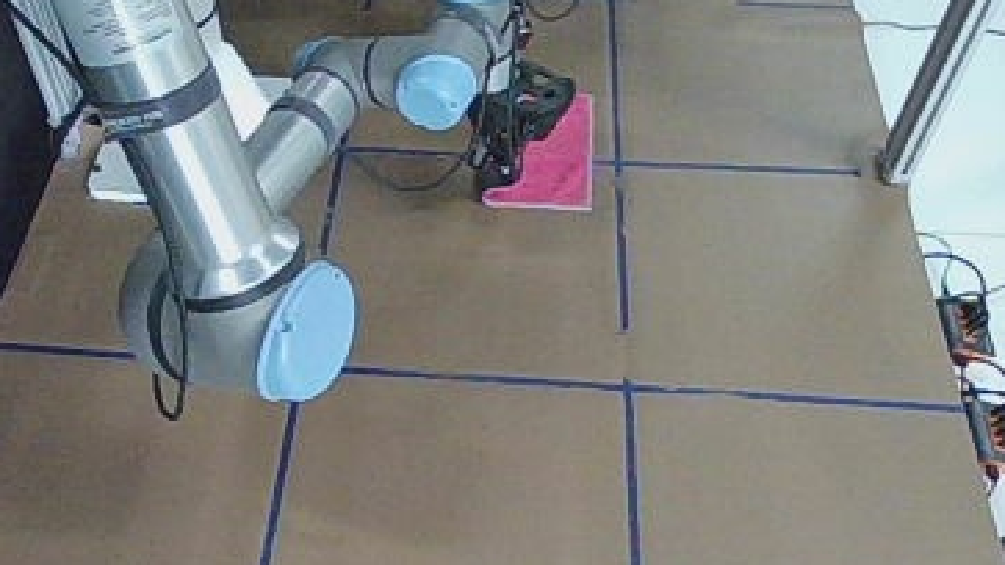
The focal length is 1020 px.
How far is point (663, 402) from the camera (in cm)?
122.6
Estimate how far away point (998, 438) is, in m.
1.28
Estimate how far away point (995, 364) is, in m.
1.38
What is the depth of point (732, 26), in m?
1.66
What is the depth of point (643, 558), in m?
1.11
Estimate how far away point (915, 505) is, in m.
1.15
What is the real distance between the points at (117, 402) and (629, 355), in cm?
62.8
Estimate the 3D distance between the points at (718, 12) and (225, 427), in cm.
109.1
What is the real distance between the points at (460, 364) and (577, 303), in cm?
18.0
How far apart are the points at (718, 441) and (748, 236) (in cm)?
34.9
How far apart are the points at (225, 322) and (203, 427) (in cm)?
41.6
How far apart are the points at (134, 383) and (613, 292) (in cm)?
61.6
